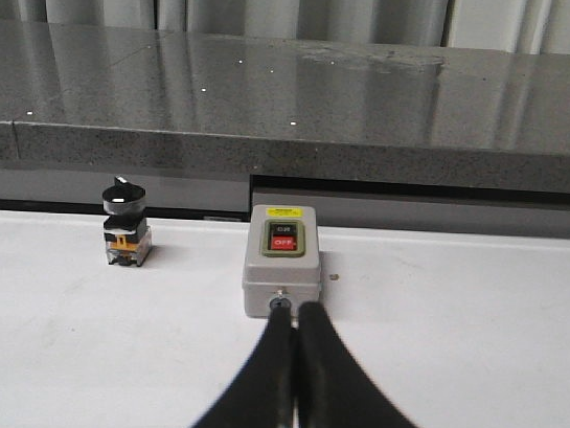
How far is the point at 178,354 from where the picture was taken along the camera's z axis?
1.197ft

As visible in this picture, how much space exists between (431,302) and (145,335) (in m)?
0.23

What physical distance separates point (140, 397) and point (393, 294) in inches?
8.46

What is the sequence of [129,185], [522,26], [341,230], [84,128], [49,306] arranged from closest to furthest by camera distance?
[49,306]
[129,185]
[84,128]
[341,230]
[522,26]

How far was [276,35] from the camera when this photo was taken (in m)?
1.08

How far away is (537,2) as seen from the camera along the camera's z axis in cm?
98.7

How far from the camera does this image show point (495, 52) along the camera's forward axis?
998 mm

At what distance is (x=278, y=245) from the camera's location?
39.8 centimetres

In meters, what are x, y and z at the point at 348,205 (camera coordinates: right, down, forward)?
(0.066, -0.009, 0.529)

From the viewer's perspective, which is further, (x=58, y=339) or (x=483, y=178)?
(x=483, y=178)

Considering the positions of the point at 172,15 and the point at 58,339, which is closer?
the point at 58,339

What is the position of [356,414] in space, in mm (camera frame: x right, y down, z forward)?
(10, 28, 72)

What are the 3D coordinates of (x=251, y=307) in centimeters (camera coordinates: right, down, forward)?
(-2.6, 7.1, 39.6)

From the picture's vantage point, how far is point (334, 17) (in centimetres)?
109.2

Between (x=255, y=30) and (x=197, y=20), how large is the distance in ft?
0.43

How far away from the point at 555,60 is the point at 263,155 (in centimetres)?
72.8

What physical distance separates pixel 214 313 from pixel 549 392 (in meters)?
0.24

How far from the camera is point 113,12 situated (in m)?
1.05

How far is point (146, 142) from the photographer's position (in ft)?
1.61

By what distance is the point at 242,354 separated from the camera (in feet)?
1.21

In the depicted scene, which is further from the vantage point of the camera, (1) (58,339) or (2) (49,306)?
(2) (49,306)

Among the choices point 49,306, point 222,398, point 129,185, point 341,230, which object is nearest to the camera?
point 222,398

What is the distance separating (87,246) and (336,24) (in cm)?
80.6
